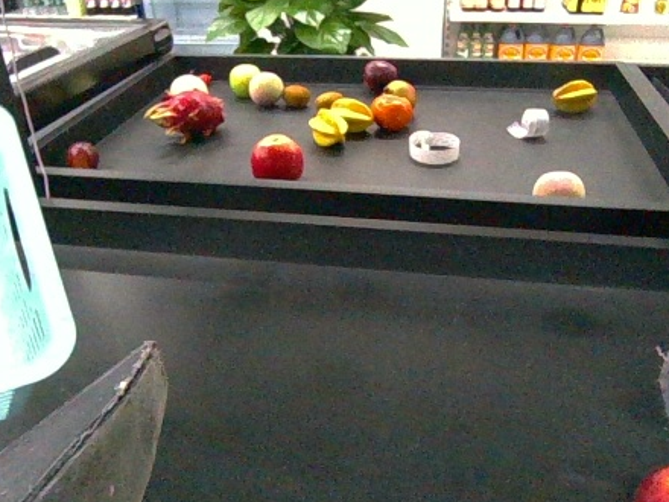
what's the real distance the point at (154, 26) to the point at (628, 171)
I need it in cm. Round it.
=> 115 cm
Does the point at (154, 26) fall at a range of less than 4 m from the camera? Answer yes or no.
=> yes
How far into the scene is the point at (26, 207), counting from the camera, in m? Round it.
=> 0.51 m
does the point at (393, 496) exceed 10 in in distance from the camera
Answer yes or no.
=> yes
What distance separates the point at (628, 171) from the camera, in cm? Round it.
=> 109 cm
